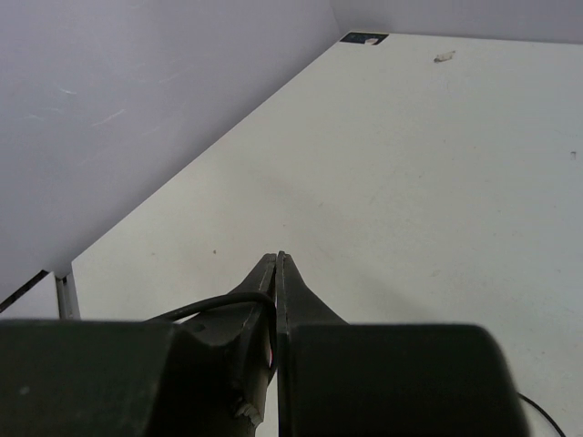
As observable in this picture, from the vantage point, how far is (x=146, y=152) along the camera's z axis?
644mm

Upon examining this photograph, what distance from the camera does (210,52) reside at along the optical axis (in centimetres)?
63.1

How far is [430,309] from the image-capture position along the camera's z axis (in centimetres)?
30.3

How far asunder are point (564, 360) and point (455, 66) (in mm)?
414

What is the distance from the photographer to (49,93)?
0.531 m

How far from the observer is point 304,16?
700mm

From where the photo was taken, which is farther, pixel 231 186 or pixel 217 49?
pixel 217 49

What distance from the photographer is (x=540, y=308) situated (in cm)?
26.8

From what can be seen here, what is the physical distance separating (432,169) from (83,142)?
539mm

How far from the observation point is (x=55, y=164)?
573 mm

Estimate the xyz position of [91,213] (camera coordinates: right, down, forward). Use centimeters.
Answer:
(-36.1, -1.9, 63.8)

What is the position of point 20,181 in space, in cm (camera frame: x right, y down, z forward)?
(-43.0, -6.7, 55.8)

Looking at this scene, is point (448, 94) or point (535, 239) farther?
point (448, 94)

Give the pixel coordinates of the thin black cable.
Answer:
(206, 308)

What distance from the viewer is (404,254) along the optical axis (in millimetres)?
348

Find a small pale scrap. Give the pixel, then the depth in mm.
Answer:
(444, 57), 532 mm

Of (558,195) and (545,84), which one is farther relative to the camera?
(545,84)

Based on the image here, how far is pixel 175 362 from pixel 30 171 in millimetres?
671

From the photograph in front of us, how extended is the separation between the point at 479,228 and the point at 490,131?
0.454ft
